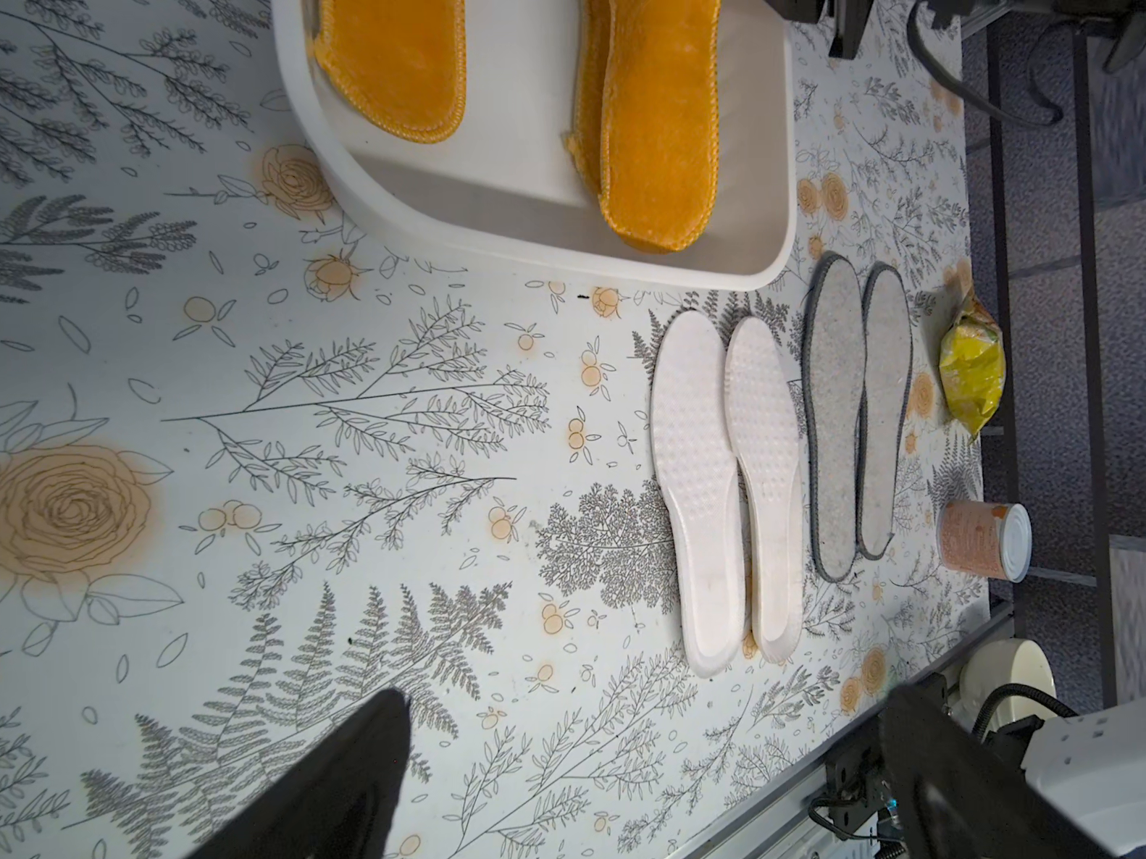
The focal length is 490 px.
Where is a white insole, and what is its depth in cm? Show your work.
Position in the image: (760, 414)
Edges: (747, 318), (790, 654)
Size in the image = sqrt((790 - 747)^2 + (654 - 318)^2) = 339 px
Actual size: about 23.6 cm
Distance from the camera = focal length * actual size / size in the image = 490 * 23.6 / 339 = 34.1 cm
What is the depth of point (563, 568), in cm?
27.3
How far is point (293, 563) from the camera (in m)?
0.20
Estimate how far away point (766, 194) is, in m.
0.29
